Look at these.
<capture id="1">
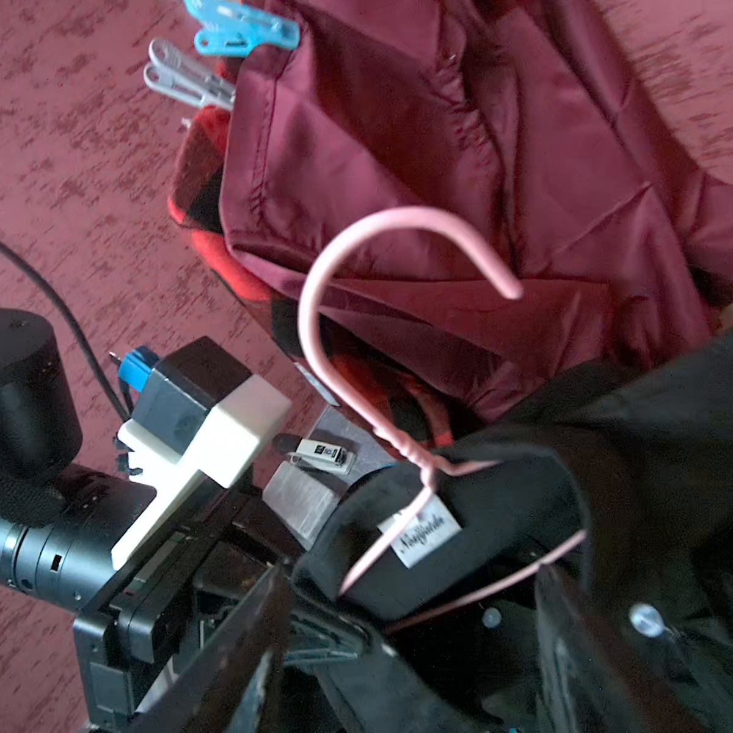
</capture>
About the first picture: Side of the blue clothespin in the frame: left.
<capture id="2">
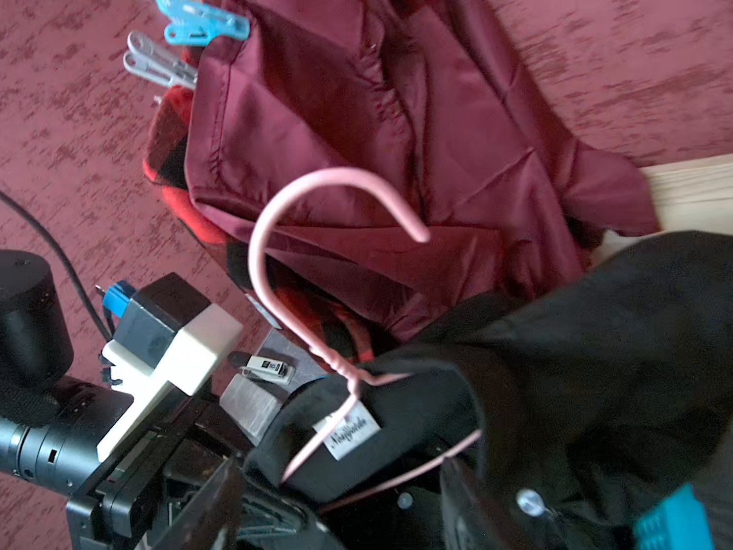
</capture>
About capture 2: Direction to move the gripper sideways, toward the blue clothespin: left.
